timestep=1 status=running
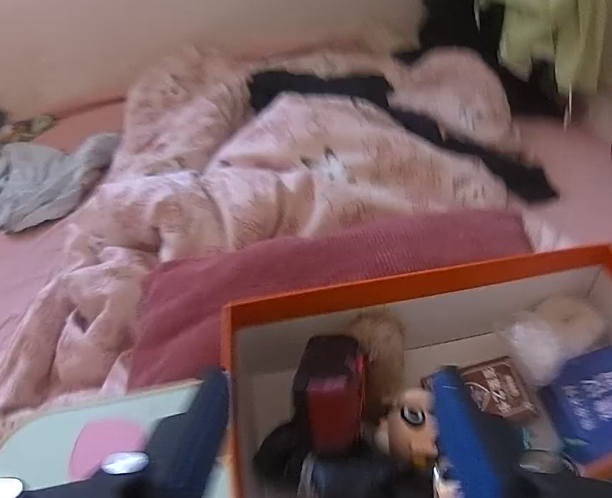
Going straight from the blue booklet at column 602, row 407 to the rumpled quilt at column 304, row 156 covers 0.448 m.
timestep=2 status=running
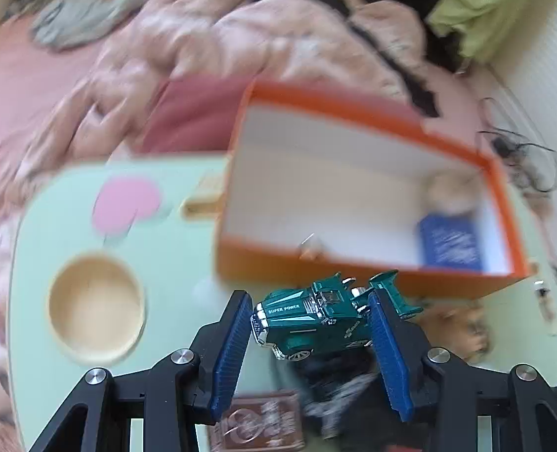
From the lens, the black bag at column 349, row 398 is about 0.146 m away.
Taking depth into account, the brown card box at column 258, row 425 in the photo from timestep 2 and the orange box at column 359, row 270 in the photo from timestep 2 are 0.106 m apart.
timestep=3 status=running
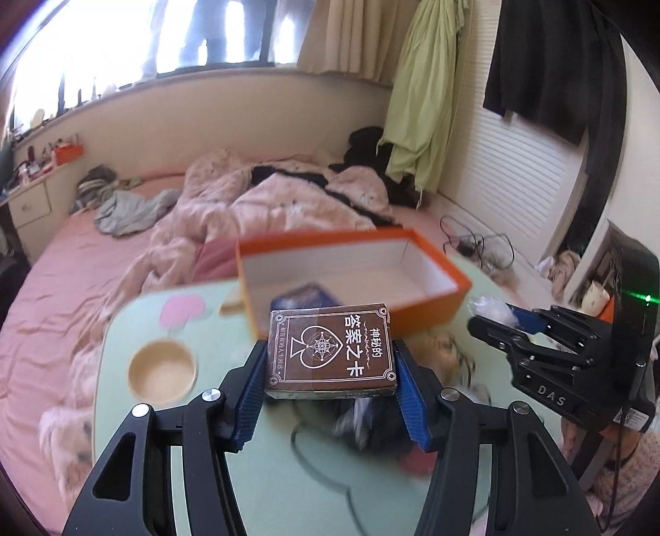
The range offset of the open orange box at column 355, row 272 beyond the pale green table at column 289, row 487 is 0.204 m.
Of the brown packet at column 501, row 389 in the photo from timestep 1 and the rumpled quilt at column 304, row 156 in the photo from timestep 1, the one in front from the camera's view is the brown packet.
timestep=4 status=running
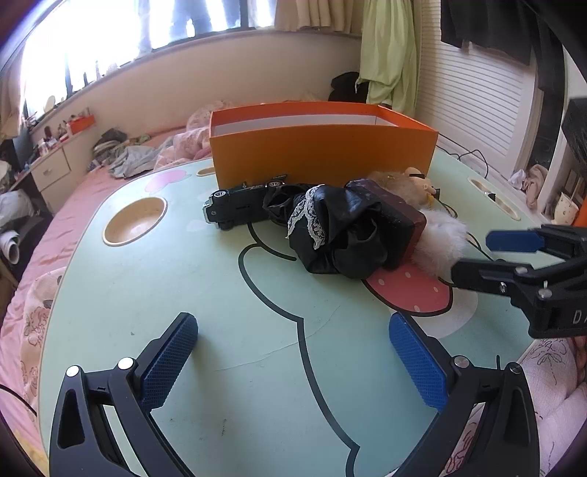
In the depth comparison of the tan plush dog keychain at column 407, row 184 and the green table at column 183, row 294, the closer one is the green table.
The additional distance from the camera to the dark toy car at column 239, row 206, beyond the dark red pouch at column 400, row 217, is 0.046 m.
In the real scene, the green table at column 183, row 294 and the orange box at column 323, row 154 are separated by 0.151 m, point to point.
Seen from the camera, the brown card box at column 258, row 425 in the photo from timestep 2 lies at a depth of 0.144 m.
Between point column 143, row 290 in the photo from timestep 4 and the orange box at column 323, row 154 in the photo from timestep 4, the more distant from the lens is the orange box at column 323, row 154 in the photo from timestep 4.
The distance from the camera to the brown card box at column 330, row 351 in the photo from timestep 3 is 0.099 m.
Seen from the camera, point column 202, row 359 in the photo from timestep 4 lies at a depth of 0.098 m.
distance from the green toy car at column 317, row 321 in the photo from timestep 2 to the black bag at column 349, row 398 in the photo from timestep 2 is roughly 0.069 m
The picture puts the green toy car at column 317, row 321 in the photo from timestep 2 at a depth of 0.116 m.
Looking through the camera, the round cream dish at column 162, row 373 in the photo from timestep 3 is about 0.194 m away.
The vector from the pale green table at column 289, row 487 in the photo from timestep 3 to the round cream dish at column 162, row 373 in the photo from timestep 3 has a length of 0.156 m.
